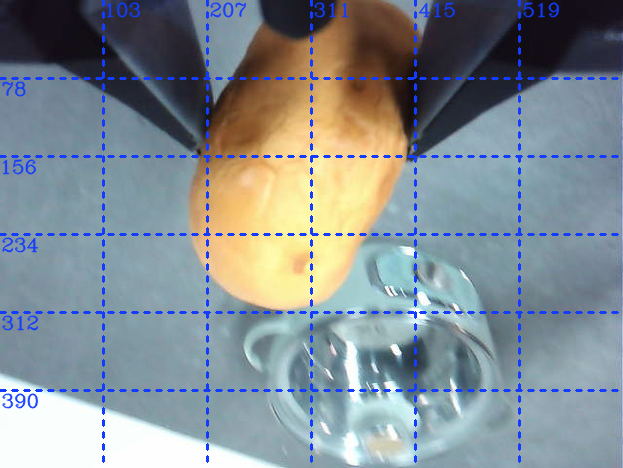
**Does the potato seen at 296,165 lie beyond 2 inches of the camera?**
yep

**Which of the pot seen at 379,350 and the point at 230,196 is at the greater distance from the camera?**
pot seen at 379,350

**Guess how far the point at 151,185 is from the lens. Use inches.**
20.2

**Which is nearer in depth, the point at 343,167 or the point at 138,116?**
point at 343,167

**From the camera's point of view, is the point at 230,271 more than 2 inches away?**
yep

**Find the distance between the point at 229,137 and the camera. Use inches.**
3.9

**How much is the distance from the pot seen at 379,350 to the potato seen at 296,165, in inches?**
21.2

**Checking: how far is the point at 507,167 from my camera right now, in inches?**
18.1

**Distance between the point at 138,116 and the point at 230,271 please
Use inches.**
16.4

